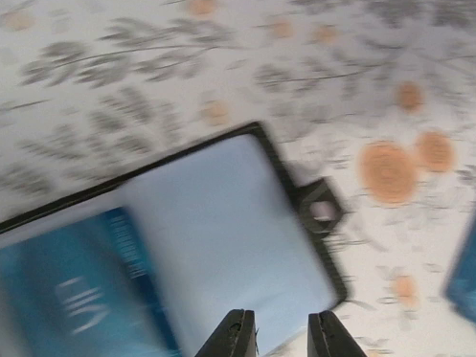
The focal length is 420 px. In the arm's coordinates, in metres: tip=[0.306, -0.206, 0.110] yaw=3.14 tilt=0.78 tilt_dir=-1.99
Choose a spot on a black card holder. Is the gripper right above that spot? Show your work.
Black card holder: at (314, 203)
Spot straight below the gripper: (205, 316)
Gap right in the image ~ 0.044 m
Gap up in the image ~ 0.048 m
Image right, in the arm's axes = (cos(yaw), sin(yaw)) = (cos(3.14), sin(3.14)) = (-1.000, 0.002)
Image up, in the arm's axes = (-sin(yaw), cos(yaw)) = (-0.002, -1.000)
Move = gap right * image right + gap up * image up = 0.044 * (-1.000, 0.002) + 0.048 * (-0.002, -1.000) = (-0.044, -0.048) m
Target = tip + move = (0.306, -0.206) + (-0.044, -0.048) = (0.262, -0.254) m
Length of the move = sqrt((-0.044)**2 + (-0.048)**2) = 0.065 m
Lined up (within 0.02 m)? 0.065 >= 0.02, so no
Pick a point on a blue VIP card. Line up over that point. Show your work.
Blue VIP card: at (75, 273)
Spot straight below the gripper: (205, 316)
Gap right in the image ~ -0.053 m
Gap up in the image ~ 0.018 m
Image right, in the arm's axes = (cos(yaw), sin(yaw)) = (cos(3.14), sin(3.14)) = (-1.000, 0.002)
Image up, in the arm's axes = (-sin(yaw), cos(yaw)) = (-0.002, -1.000)
Move = gap right * image right + gap up * image up = -0.053 * (-1.000, 0.002) + 0.018 * (-0.002, -1.000) = (0.053, -0.018) m
Target = tip + move = (0.306, -0.206) + (0.053, -0.018) = (0.359, -0.224) m
Length of the move = sqrt(0.053**2 + (-0.018)**2) = 0.056 m
Lined up to begin with (within 0.02 m)? 0.056 >= 0.02, so no
